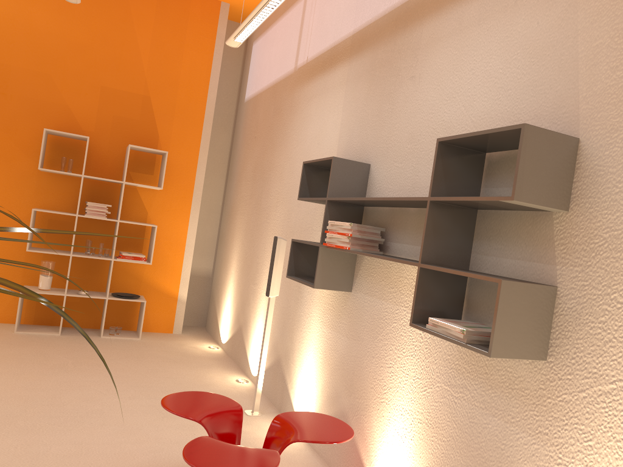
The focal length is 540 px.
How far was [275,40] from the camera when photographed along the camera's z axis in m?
5.52

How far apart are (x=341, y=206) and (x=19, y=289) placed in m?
2.45

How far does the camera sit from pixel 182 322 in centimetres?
622

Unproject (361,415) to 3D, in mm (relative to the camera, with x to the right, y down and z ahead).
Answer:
(278, 1005, 2985)

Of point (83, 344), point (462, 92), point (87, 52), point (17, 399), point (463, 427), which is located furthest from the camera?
point (87, 52)

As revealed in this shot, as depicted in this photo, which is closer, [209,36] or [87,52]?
[87,52]

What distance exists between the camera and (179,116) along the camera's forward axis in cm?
607

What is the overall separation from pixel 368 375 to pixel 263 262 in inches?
84.6

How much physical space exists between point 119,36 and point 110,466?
456 centimetres

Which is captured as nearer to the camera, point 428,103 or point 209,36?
point 428,103

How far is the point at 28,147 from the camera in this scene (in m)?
5.51

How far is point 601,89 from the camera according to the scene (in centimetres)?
183

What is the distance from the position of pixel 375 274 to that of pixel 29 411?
235 cm

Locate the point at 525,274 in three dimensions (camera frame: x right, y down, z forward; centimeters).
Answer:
(81, 15, 203)

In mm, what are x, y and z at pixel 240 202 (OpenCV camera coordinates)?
(-789, -339, 5954)

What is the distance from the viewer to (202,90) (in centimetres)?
616

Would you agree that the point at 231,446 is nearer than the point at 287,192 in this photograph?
Yes

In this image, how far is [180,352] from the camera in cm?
540

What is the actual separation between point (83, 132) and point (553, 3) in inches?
194

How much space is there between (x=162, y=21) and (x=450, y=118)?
14.6 ft

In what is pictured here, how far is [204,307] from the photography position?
681cm

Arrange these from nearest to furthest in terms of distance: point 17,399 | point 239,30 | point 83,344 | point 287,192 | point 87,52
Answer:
point 17,399 < point 239,30 < point 287,192 < point 83,344 < point 87,52

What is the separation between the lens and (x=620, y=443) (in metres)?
1.61
